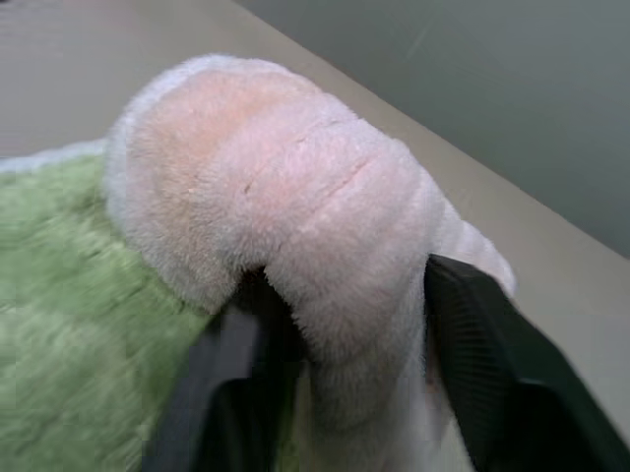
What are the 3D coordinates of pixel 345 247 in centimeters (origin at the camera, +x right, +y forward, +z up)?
(0.6, 7.4, -0.2)

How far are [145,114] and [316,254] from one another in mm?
55

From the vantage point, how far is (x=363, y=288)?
76 millimetres

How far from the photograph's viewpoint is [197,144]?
86 mm

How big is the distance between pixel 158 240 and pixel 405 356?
61 mm

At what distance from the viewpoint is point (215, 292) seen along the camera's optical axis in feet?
0.273

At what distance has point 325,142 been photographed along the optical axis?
8.3 cm

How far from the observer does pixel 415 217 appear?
0.291ft

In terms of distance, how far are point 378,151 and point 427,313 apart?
0.039m

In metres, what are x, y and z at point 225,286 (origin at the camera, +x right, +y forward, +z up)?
(-0.019, 0.082, -0.010)

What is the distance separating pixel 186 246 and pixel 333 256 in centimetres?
3.4

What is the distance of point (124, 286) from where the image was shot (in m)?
0.088

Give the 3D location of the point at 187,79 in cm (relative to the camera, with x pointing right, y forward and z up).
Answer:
(-3.2, 9.6, 4.0)

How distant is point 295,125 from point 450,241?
5.2 centimetres

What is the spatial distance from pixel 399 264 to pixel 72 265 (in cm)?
7.5

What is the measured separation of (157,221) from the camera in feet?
0.290

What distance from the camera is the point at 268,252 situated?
75 millimetres

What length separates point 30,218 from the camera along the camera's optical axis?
9.4 cm
